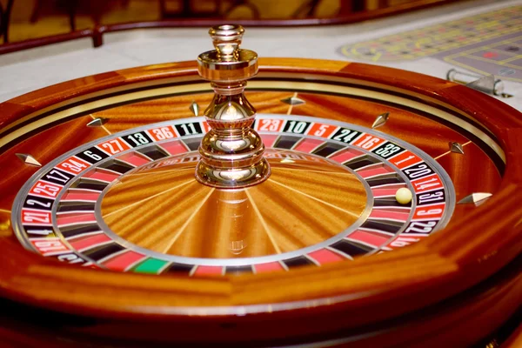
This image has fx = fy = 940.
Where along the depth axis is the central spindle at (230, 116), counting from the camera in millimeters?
1153 mm.
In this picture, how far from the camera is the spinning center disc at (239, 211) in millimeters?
1079 mm.
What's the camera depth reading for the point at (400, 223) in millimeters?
1059 mm.
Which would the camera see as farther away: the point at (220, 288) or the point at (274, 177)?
The point at (274, 177).
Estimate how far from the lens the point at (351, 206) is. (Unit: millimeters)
1096 mm.
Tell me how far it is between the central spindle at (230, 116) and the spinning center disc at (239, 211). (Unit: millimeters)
136 mm.
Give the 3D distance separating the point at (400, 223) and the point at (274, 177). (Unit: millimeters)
186 mm.
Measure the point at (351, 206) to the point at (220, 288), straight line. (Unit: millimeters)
306 mm.
